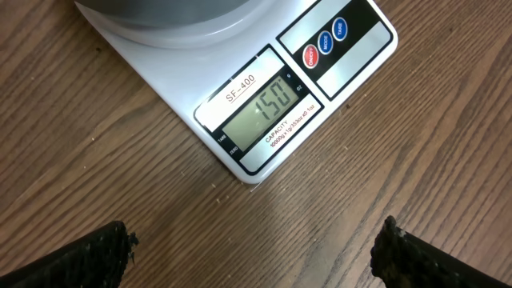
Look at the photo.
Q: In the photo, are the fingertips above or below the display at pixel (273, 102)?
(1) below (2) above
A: (1)
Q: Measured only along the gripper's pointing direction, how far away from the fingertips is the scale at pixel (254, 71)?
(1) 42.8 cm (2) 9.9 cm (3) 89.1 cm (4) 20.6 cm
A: (2)
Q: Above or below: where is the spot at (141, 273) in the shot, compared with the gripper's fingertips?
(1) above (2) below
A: (2)
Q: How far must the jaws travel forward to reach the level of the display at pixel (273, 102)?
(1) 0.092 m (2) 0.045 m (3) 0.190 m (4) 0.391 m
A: (1)
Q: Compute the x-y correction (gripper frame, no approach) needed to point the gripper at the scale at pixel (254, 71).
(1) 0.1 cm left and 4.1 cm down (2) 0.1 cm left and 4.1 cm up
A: (2)
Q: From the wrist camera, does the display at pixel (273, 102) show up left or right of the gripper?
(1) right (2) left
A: (1)
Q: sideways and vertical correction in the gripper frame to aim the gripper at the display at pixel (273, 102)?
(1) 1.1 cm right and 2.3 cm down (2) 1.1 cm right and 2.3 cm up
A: (2)
